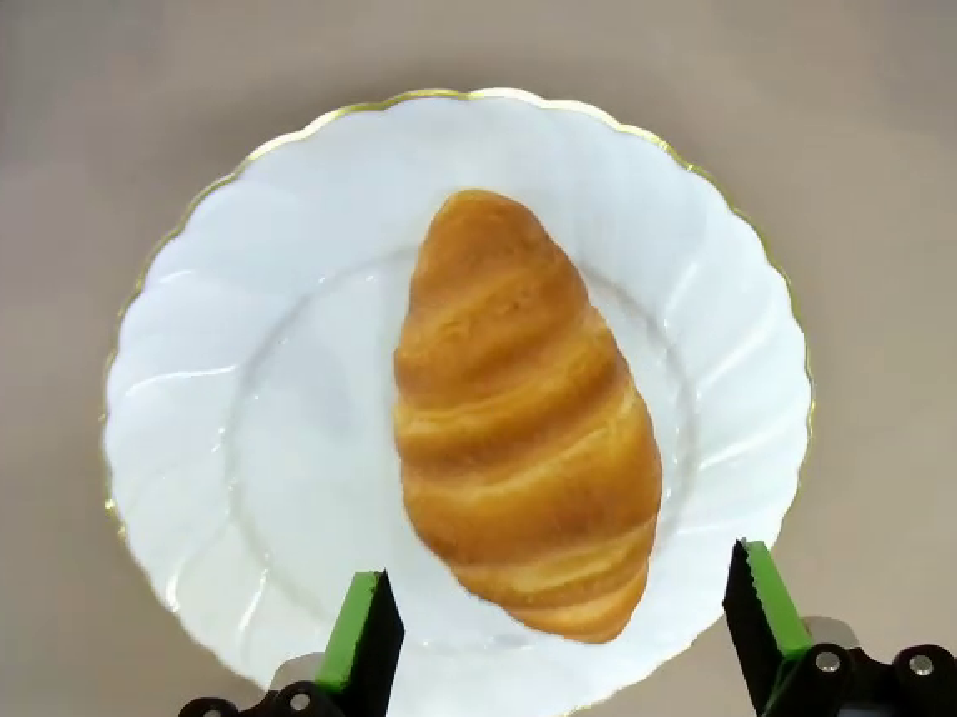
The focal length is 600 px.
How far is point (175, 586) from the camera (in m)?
0.175
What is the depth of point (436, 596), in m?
0.197
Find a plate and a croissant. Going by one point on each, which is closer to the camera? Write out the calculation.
Plate: pixel (253, 466), depth ≈ 16.6 cm
Croissant: pixel (531, 469), depth ≈ 13.7 cm
Comparison: 13.7 < 16.6
Answer: croissant
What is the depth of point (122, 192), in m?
0.135
